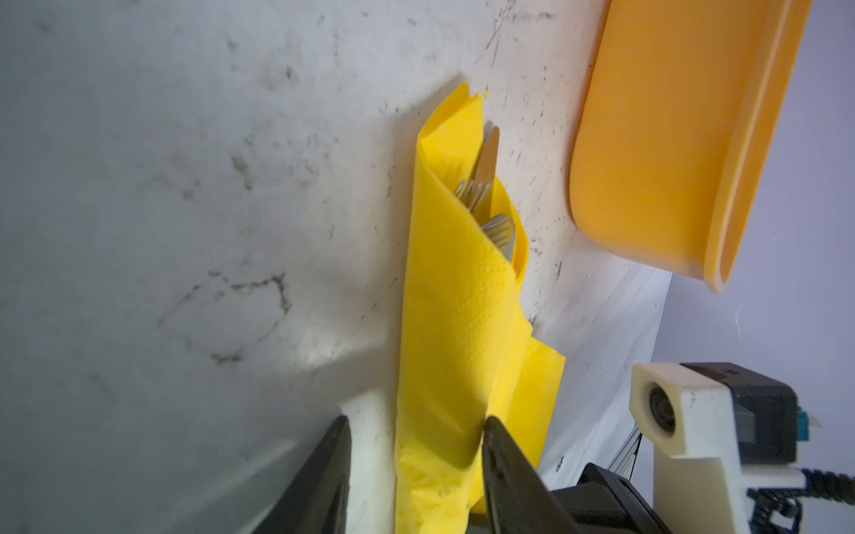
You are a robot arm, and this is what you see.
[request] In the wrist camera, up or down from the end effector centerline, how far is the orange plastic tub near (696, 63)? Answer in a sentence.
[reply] It's 10.0 cm up.
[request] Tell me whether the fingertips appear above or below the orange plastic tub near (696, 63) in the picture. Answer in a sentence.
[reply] In the picture, the fingertips are below the orange plastic tub near (696, 63).
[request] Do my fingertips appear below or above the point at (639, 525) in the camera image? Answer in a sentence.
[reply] The fingertips appear above the point at (639, 525) in the camera image.
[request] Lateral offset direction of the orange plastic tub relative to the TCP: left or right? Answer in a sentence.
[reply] Pretty sure it's right.
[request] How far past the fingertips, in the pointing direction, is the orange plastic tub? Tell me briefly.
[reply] Estimated 7.2 cm.
